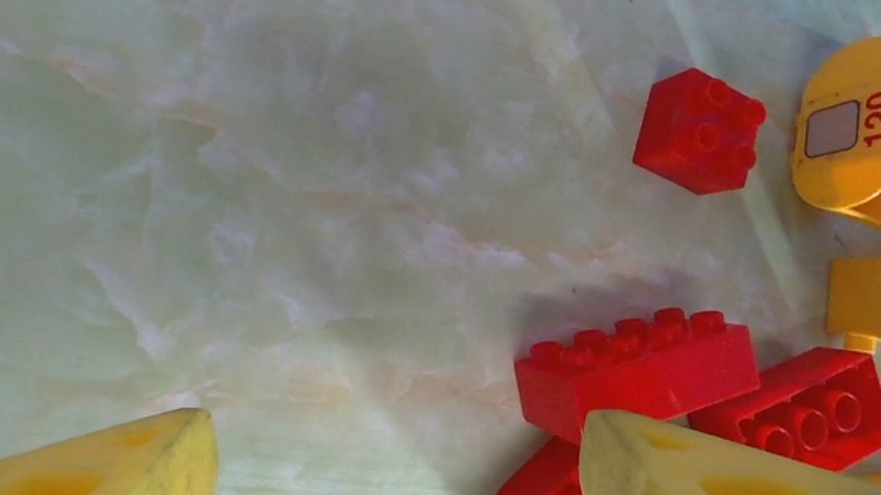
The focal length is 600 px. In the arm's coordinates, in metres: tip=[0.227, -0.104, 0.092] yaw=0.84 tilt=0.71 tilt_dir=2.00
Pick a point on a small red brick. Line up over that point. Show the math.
Small red brick: at (697, 129)
Going straight down, the gripper lands at: (308, 352)
Gap right in the image ≈ 0.119 m
Gap up in the image ≈ 0.070 m
Image right, in the arm's axes = (cos(yaw), sin(yaw)) = (cos(0.84), sin(0.84)) = (0.667, 0.745)
Image up, in the arm's axes = (-sin(yaw), cos(yaw)) = (-0.745, 0.667)
Move = gap right × image right + gap up × image up = 0.119 × (0.667, 0.745) + 0.070 × (-0.745, 0.667) = (0.027, 0.135) m
New position = tip + move = (0.227, -0.104) + (0.027, 0.135) = (0.254, 0.031) m
Distance to move = √(0.027² + 0.135²) = 0.138 m
Lined up already (within 0.02 m)? 0.138 ≥ 0.02, so no
